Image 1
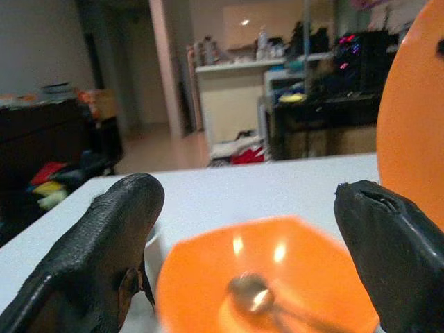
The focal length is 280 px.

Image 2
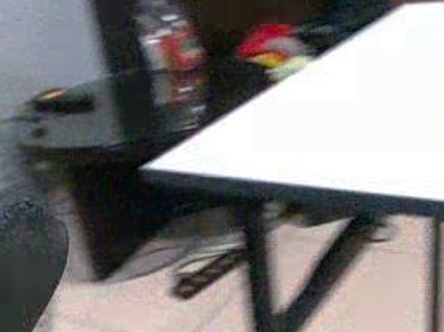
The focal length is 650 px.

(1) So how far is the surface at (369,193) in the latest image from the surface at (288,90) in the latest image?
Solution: About 0.276 m.
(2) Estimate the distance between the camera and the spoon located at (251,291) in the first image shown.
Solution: It's about 0.305 m away.
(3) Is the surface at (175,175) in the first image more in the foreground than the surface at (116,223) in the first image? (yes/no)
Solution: no
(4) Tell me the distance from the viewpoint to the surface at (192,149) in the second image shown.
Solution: The surface at (192,149) in the second image shown sits about 0.620 m away.
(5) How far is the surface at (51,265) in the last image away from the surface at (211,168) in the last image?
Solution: roughly 0.472 m
